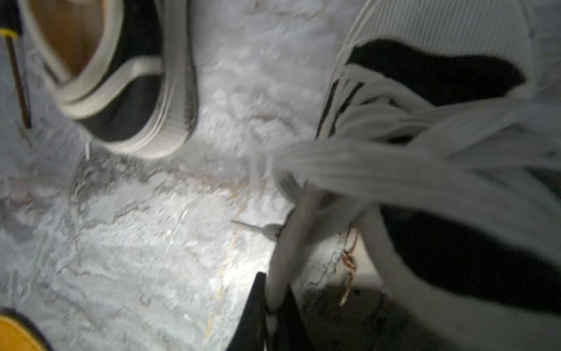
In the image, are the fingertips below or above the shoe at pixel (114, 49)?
In the image, the fingertips are below the shoe at pixel (114, 49).

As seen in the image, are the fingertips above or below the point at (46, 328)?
In the image, the fingertips are above the point at (46, 328).

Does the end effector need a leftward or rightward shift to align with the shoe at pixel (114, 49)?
The shoe at pixel (114, 49) is positioned to the gripper's left.

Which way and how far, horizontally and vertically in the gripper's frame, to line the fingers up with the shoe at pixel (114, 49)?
To line the gripper up with the shoe at pixel (114, 49) in its own frame, it should move 85 mm to the left and 96 mm up.

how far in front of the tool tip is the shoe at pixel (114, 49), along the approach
The forward offset of the shoe at pixel (114, 49) from the gripper's fingertips along the gripper's axis is 58 mm.

